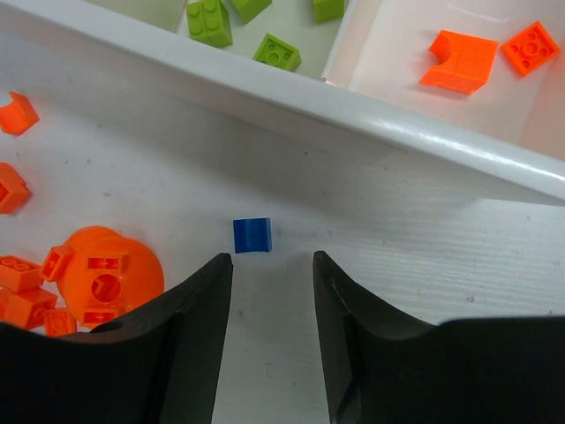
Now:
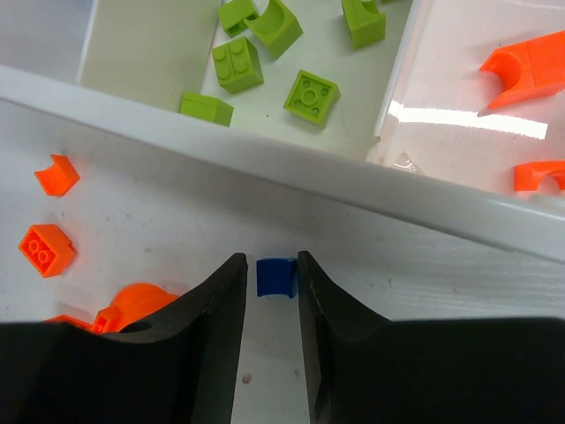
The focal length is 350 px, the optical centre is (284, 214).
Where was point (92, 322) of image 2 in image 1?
[42, 262]
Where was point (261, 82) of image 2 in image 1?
[230, 43]
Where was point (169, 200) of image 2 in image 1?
[132, 147]
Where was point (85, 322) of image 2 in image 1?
[34, 264]
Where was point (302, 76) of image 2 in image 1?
[268, 39]
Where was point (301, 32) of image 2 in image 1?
[270, 1]
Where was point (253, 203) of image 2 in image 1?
[213, 156]
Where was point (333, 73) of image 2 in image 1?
[296, 42]
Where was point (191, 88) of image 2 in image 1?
hidden
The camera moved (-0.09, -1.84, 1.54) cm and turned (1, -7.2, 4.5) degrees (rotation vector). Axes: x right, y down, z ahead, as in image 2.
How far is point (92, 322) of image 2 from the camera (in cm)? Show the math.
Same point in image 1: (42, 262)
Lens distortion: small
With the camera's turn undone = (42, 262) rotated by (-1, 7.2, -4.5) degrees = (106, 280)
Shift in y = 280 - 322 = -42 px
Pixels from centre = 280 - 214 = 66 px
Depth = (focal length * move down - pixels from centre * move ahead) / shift = (350 * (-1.84) - 66 * 1.54) / (-42) = (-644 - 101.64) / (-42) = -745.64 / (-42) = 17.8 cm
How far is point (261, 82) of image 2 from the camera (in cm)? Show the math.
Same point in image 1: (230, 43)
Lens distortion: small
With the camera's turn undone = (230, 43) rotated by (-1, 7.2, -4.5) degrees = (262, 56)
Shift in y = 56 - 82 = -26 px
Pixels from centre = 56 - 214 = -158 px
Depth = (focal length * move down - pixels from centre * move ahead) / shift = (350 * (-1.84) - (-158) * 1.54) / (-26) = (-644 - (-243.32)) / (-26) = -400.68 / (-26) = 15.4 cm
